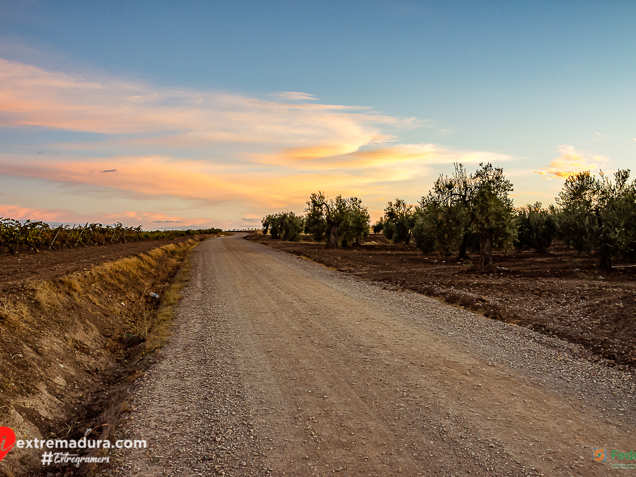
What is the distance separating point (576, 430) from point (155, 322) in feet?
33.4

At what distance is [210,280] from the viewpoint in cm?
1815

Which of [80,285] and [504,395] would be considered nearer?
[504,395]

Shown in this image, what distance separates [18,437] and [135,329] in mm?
5903

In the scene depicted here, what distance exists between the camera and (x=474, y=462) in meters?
3.99

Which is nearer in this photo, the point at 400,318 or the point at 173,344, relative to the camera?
the point at 173,344

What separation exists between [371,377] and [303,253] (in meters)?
29.5

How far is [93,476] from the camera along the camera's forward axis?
13.2 feet

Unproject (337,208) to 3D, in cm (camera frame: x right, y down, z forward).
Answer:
(253, -395, 4799)

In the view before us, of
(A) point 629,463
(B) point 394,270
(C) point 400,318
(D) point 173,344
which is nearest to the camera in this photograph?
(A) point 629,463

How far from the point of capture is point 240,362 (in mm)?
7177

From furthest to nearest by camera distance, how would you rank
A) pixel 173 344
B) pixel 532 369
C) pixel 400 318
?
1. pixel 400 318
2. pixel 173 344
3. pixel 532 369

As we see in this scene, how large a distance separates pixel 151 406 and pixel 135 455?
3.82ft

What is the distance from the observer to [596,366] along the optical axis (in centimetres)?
665

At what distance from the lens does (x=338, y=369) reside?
662cm

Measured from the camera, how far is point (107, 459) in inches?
168

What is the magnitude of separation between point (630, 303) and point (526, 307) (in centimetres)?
306

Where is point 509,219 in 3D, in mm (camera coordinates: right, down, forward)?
(13560, -1311, 25599)

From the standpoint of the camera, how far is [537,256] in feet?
101

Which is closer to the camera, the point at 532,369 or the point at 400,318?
the point at 532,369

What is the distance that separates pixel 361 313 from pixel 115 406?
6.93 meters

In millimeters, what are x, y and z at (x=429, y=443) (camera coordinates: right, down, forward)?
(1337, 2457, 4348)

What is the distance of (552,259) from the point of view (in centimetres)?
2744
